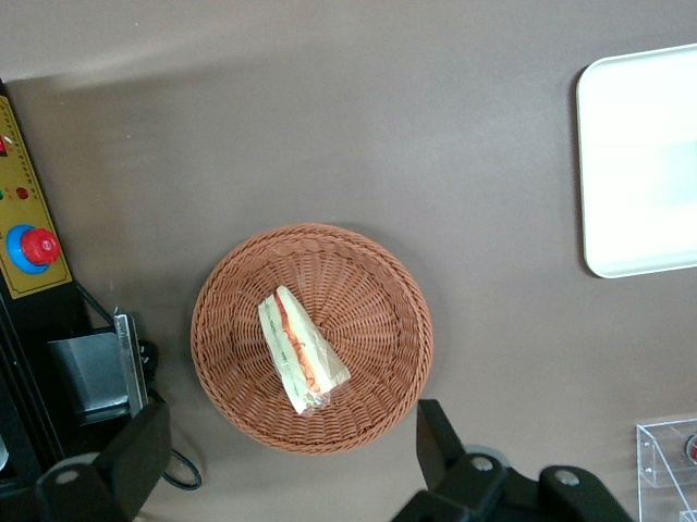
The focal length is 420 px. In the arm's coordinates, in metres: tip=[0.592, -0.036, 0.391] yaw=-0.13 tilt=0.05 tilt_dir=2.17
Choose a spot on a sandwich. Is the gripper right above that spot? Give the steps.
Sandwich: pixel (300, 350)
Spot straight below the gripper: (349, 269)
Gap right in the image ≈ -0.054 m
Gap up in the image ≈ -0.080 m
Image right, in the arm's axes = (cos(yaw), sin(yaw)) = (cos(-0.13), sin(-0.13)) = (0.992, -0.130)
Image up, in the arm's axes = (-sin(yaw), cos(yaw)) = (0.130, 0.992)
Move = gap right × image right + gap up × image up = -0.054 × (0.992, -0.130) + (-0.080) × (0.130, 0.992) = (-0.064, -0.072) m
Target = tip + move = (0.592, -0.036) + (-0.064, -0.072) = (0.528, -0.108) m
Distance to move = √((-0.064)² + (-0.072)²) = 0.096 m
Lined up (within 0.02 m)? 0.096 ≥ 0.02, so no
